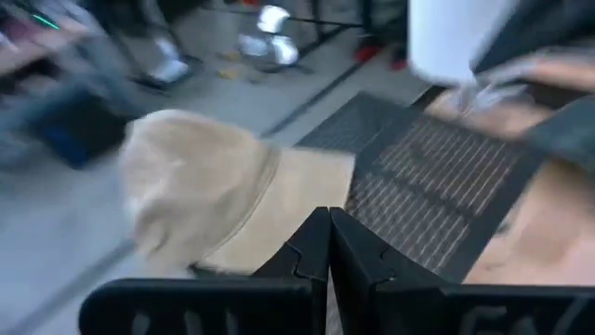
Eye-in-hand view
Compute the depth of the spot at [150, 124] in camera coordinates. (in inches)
11.5 inches.
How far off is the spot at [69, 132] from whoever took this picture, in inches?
90.6 inches.
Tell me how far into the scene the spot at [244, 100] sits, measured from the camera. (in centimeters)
246.1 centimeters.
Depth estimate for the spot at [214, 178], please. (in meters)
0.282 meters.
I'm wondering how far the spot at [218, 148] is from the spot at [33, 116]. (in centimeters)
270.4 centimeters.
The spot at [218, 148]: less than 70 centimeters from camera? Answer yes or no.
Yes.
